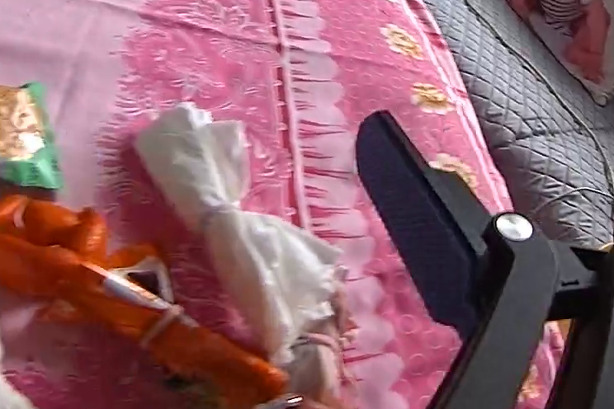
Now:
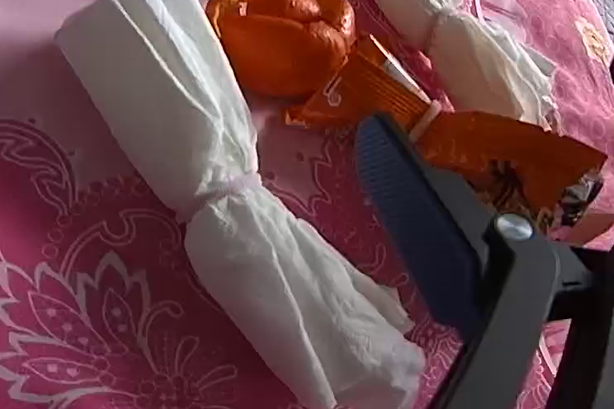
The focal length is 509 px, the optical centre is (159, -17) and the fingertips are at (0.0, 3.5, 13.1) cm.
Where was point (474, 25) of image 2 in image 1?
[243, 222]
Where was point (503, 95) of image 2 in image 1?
[256, 295]
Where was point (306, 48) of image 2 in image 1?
[43, 267]
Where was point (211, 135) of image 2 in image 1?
out of view
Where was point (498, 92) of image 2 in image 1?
[253, 292]
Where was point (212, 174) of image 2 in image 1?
out of view
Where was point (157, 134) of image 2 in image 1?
out of view
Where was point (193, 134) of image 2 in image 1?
out of view
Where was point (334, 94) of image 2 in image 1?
[68, 305]
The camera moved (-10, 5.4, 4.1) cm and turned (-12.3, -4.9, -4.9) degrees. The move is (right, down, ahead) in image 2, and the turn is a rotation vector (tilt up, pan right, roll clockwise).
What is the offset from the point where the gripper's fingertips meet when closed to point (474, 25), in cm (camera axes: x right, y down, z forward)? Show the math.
In image 1: (243, 222)
Lens distortion: too large to triangulate
Estimated depth ≈ 21.2 cm
Right of the camera ≈ 15.3 cm
Down from the camera ≈ 2.0 cm
From the fingertips = (right, down, depth) − fingertips = (15.3, 2.0, 21.2) − (0.0, 3.5, 13.1) = (15.3, -1.5, 8.1) cm
Between the fingers? no
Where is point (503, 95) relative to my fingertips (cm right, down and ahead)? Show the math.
In image 1: (256, 295)
Lens distortion: too large to triangulate
Estimated depth ≈ 18.6 cm
Right of the camera ≈ 15.4 cm
Down from the camera ≈ 5.0 cm
From the fingertips = (right, down, depth) − fingertips = (15.4, 5.0, 18.6) − (0.0, 3.5, 13.1) = (15.4, 1.5, 5.5) cm
Between the fingers? no
